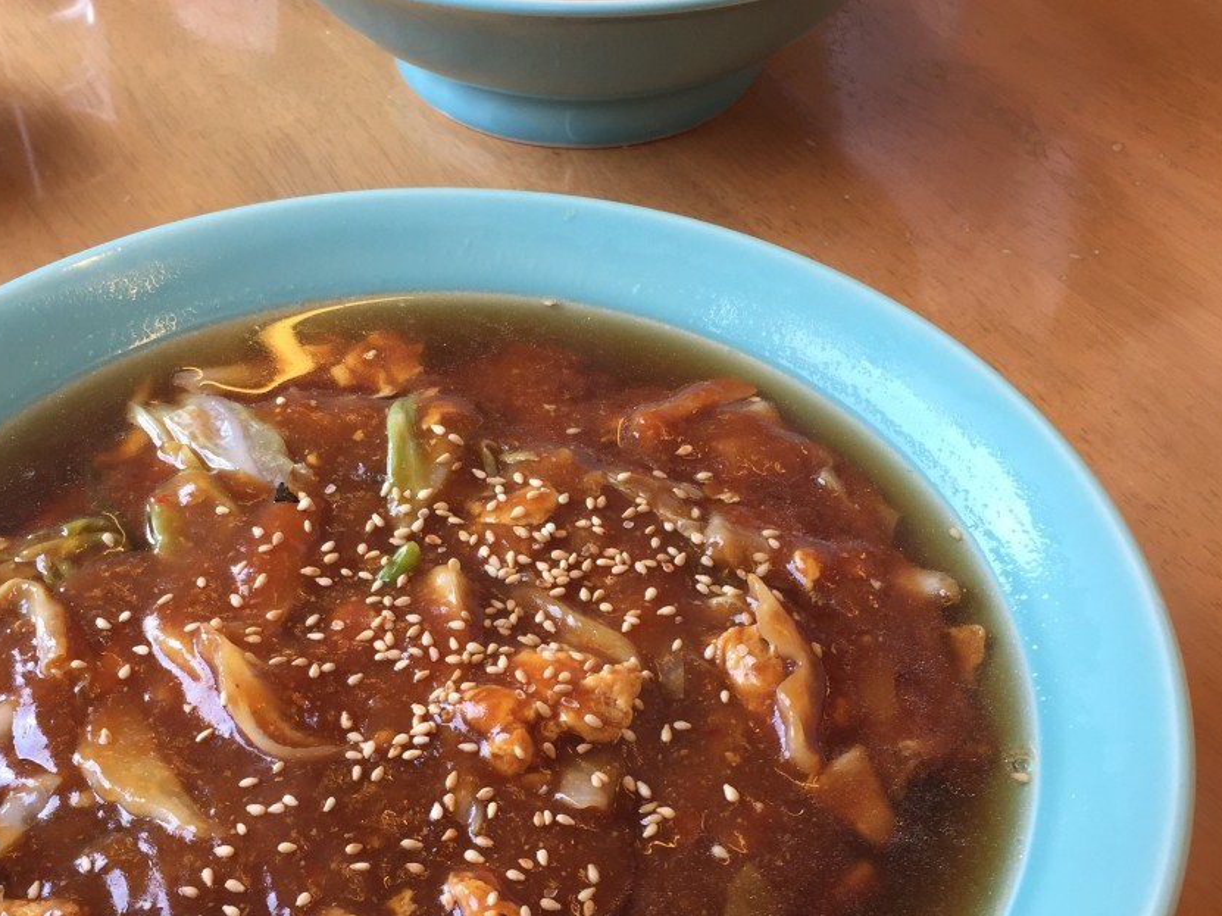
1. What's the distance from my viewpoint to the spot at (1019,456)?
Maybe 0.378 metres.
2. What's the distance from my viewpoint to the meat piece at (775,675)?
Maybe 0.362 metres.
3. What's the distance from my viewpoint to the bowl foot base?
Maybe 0.486 metres.
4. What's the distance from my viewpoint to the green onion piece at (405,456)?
Maybe 0.392 metres.
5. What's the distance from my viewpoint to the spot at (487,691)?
Maybe 0.353 metres.
